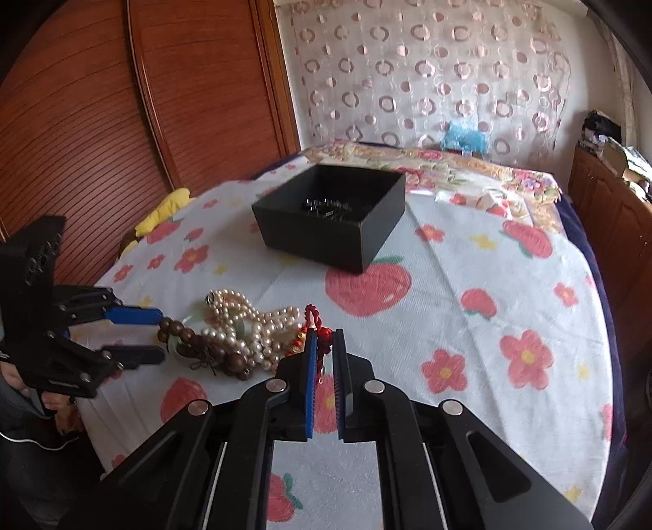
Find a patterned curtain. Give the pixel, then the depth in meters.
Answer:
(428, 73), 1.297 meters

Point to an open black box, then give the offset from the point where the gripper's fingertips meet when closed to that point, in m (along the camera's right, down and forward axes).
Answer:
[330,220], offset (0.004, -0.082, 0.077)

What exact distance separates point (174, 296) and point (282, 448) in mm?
208

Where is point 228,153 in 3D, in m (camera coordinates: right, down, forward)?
(-0.440, -0.560, 1.001)

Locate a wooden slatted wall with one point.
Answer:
(102,142)

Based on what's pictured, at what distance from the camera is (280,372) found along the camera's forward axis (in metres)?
0.089

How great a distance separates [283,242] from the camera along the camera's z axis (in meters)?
0.264

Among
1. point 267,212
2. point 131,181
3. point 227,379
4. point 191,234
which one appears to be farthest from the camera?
point 131,181

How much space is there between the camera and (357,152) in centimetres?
127.9

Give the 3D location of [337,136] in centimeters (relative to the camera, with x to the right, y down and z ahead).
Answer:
(11.9, -125.9, 203.2)

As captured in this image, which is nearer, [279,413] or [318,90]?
[279,413]

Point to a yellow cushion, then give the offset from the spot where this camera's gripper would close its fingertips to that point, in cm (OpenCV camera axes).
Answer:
[162, 212], offset (-45.6, -21.3, 45.6)

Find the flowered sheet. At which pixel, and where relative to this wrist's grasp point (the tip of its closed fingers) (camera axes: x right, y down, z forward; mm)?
[489,309], offset (140, -7, 51)

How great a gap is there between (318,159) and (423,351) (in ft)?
4.000

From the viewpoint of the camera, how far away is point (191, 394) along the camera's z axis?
6.45 inches

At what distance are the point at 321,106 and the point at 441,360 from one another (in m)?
2.324

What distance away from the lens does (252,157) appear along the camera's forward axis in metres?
1.137

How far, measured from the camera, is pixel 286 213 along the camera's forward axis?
0.230 meters

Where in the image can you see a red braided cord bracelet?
(321, 330)

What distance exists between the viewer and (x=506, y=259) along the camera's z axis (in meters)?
0.218

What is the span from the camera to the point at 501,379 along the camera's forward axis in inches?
5.35

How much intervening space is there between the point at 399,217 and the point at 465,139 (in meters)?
1.813
